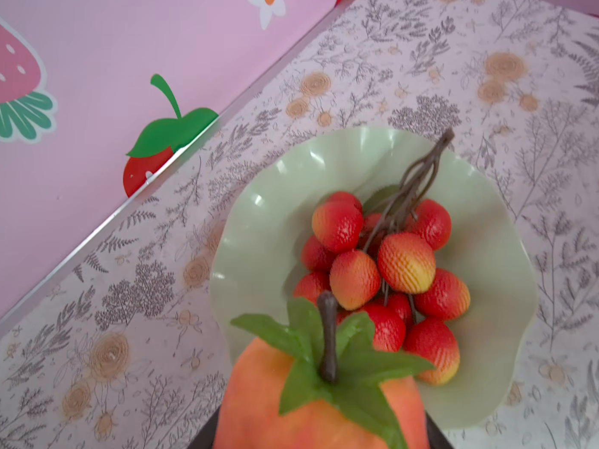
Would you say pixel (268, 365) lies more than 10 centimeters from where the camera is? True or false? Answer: false
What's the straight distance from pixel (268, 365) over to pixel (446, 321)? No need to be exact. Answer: 18 centimeters
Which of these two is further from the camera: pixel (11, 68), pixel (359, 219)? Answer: pixel (11, 68)
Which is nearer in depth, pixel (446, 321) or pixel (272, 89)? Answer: pixel (446, 321)
